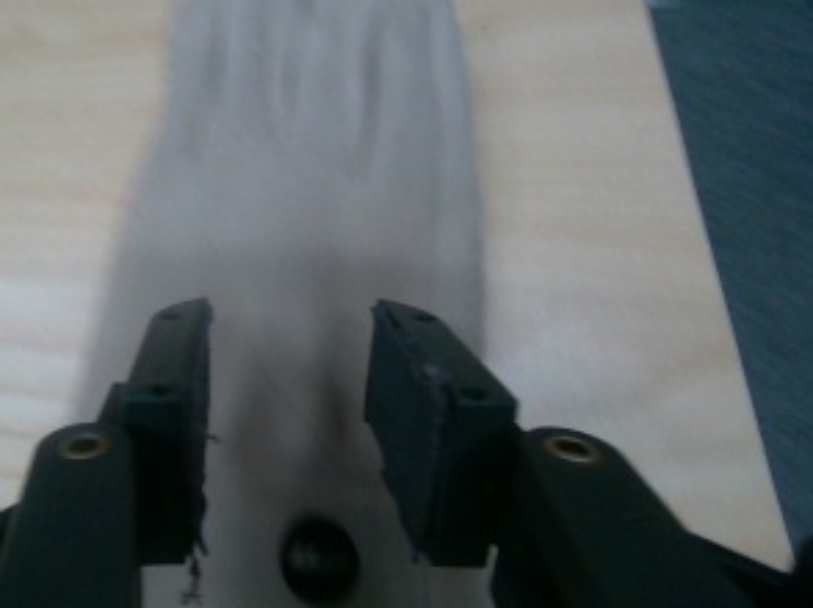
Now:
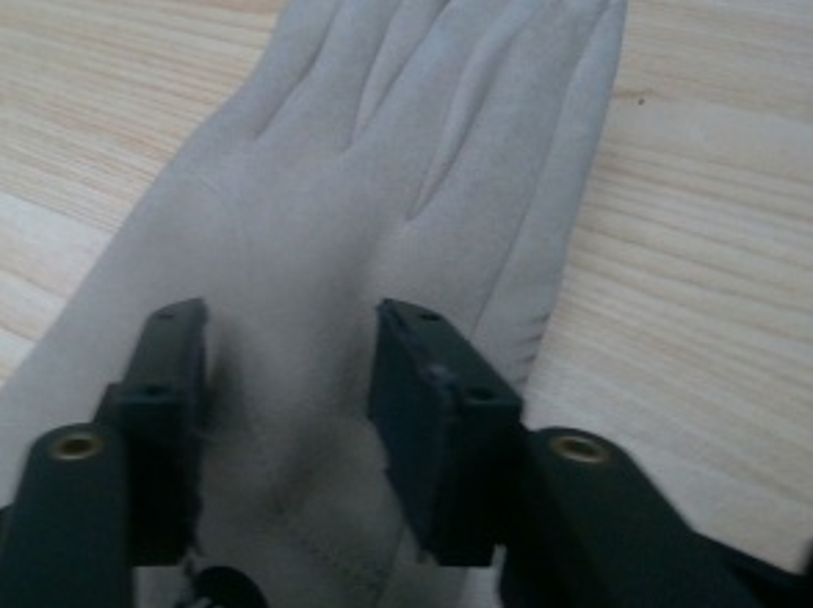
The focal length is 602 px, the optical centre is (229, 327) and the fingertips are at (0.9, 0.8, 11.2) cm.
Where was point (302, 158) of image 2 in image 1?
[240, 173]
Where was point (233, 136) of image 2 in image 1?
[173, 160]
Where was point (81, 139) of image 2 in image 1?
[32, 207]
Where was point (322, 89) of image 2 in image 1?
[235, 106]
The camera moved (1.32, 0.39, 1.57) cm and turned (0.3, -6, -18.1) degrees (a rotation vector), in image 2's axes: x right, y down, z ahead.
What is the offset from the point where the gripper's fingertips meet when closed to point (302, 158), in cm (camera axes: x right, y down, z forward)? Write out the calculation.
Match in image 1: (240, 173)
Lens distortion: small
Corrected for the turn = (240, 173) rotated by (-0.3, 6, 18.1) degrees = (350, 196)
Parallax in x = 350 - 302 = 48 px
Pixels from centre = 350 - 229 = 121 px
Depth = (focal length * move right - pixels from centre * move ahead) / parallax = (602 * 1.32 - 121 * 1.57) / 48 = (794.64 - 189.97) / 48 = 604.67 / 48 = 12.6 cm
Right of the camera = (x - centre x) * depth / focal length = (302 - 229) * 12.6 / 602 = 1.5 cm
Down from the camera = (y - centre y) * depth / focal length = (158 - 327) * 12.6 / 602 = -3.5 cm
From the fingertips = (right, down, depth) - fingertips = (1.5, -3.5, 12.6) - (0.9, 0.8, 11.2) = (0.6, -4.3, 1.4) cm
If I closed now, would that point be between the fingertips? no
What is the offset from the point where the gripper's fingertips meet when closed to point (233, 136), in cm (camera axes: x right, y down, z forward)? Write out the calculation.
Match in image 1: (173, 160)
Lens distortion: small
Corrected for the turn = (173, 160) rotated by (-0.3, 6, 18.1) degrees = (289, 164)
Parallax in x = 289 - 233 = 56 px
Pixels from centre = 289 - 229 = 60 px
Depth = (focal length * move right - pixels from centre * move ahead) / parallax = (602 * 1.32 - 60 * 1.57) / 56 = (794.64 - 94.2) / 56 = 700.44 / 56 = 12.5 cm
Right of the camera = (x - centre x) * depth / focal length = (233 - 229) * 12.5 / 602 = 0.1 cm
Down from the camera = (y - centre y) * depth / focal length = (136 - 327) * 12.5 / 602 = -4.0 cm
From the fingertips = (right, down, depth) - fingertips = (0.1, -4.0, 12.5) - (0.9, 0.8, 11.2) = (-0.8, -4.8, 1.3) cm
If I closed now, would that point be between the fingertips? no
